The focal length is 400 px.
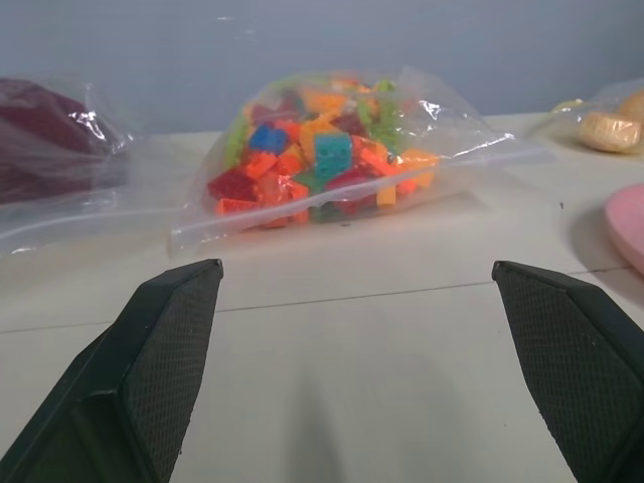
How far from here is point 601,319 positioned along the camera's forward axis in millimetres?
67

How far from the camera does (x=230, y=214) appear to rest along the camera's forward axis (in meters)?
0.329

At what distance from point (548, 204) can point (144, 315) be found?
1.229ft

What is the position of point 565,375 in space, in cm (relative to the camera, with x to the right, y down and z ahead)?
(4.5, 2.5, 7.3)

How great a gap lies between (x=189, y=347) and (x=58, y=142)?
359 mm

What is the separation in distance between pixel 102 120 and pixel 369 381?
349 mm

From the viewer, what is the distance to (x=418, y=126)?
0.365 meters

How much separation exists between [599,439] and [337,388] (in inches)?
5.72

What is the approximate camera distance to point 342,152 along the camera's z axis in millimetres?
338

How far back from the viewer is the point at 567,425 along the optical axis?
72 mm

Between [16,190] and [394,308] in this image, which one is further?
[16,190]

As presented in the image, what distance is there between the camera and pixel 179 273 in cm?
8.6

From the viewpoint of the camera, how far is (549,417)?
0.078m

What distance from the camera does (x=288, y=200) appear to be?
332 millimetres

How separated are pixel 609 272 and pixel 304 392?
22.2cm

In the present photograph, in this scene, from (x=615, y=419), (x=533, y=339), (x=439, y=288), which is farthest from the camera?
(x=439, y=288)

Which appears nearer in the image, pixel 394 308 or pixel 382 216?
pixel 394 308

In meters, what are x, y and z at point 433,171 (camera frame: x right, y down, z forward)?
(0.093, -0.061, 0.336)

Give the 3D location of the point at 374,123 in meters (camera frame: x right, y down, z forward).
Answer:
(0.050, -0.116, 0.383)

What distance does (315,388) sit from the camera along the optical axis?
0.199 meters

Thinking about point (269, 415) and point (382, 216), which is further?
point (382, 216)

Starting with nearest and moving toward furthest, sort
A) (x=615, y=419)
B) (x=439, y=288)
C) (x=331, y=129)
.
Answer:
(x=615, y=419) < (x=439, y=288) < (x=331, y=129)

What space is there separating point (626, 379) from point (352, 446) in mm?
136
